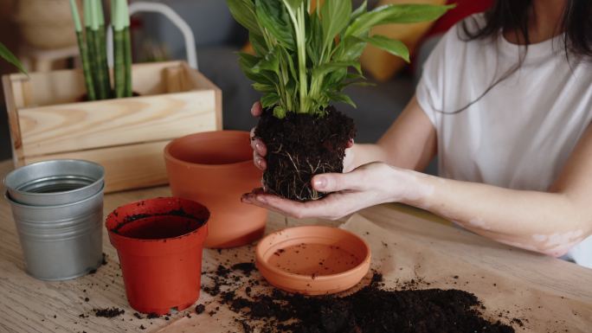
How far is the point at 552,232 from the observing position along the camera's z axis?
1044 millimetres

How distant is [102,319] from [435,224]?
650 mm

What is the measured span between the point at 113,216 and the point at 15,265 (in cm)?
25

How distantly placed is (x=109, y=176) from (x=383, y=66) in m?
1.97

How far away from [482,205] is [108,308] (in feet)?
2.10

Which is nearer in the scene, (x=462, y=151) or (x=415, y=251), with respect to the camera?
(x=415, y=251)

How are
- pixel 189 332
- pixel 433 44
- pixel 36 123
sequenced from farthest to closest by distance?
pixel 433 44 > pixel 36 123 > pixel 189 332

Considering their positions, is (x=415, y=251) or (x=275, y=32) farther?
(x=415, y=251)

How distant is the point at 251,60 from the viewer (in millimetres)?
947

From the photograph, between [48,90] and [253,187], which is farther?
[48,90]

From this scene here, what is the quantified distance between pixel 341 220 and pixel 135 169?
465 millimetres

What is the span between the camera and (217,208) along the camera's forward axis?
1.02 meters

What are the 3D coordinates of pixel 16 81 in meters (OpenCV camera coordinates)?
(-0.63, -0.19, 1.32)

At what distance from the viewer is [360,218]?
115 centimetres

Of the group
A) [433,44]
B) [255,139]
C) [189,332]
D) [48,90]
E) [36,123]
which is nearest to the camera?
[189,332]

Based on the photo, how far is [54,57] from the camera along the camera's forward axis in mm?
3209

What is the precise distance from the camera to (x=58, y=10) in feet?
10.2

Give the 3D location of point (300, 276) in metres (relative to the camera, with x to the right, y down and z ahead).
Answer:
(0.01, 0.16, 0.87)

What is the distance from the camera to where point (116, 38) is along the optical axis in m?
1.28

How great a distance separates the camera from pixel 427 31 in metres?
2.90

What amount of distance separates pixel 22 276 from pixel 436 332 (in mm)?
650

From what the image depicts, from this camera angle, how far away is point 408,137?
143 cm

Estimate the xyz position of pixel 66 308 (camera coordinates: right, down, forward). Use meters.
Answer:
(-0.34, 0.21, 0.86)
